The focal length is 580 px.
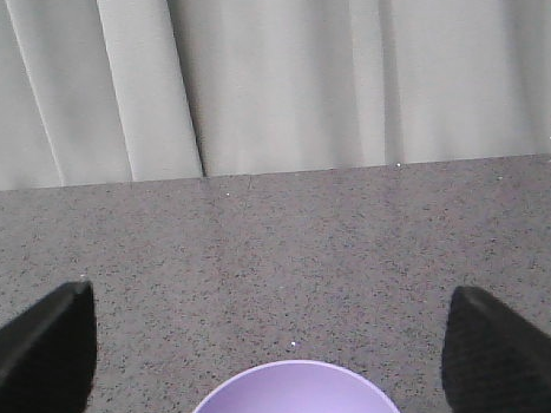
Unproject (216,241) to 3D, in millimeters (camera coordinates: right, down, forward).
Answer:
(-63, 38, 633)

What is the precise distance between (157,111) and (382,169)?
0.949ft

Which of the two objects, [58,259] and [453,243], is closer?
[453,243]

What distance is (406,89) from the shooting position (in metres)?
0.716

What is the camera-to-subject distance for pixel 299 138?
0.743 m

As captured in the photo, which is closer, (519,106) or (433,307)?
(433,307)

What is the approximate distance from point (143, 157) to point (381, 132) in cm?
30.7

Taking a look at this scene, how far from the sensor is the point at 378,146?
0.743 metres

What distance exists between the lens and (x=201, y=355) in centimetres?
48.7

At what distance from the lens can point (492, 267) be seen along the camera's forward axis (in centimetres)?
54.6

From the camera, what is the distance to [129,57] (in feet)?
2.263

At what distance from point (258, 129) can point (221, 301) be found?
0.275m

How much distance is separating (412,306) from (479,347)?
0.419 metres

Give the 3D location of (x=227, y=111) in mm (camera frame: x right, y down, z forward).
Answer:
(-61, -120, 740)

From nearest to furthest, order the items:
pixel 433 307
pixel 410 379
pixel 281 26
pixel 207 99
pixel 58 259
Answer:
pixel 410 379, pixel 433 307, pixel 58 259, pixel 281 26, pixel 207 99

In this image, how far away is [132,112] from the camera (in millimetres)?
727

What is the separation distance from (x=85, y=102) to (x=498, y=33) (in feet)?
1.628

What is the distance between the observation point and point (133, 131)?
2.431ft

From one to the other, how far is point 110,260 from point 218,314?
0.526 ft

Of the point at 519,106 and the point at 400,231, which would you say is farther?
the point at 519,106

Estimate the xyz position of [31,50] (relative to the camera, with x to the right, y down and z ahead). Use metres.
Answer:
(-0.288, -0.185, 0.690)

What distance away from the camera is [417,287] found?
0.532 m

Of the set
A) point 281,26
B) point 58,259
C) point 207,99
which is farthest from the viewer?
point 207,99
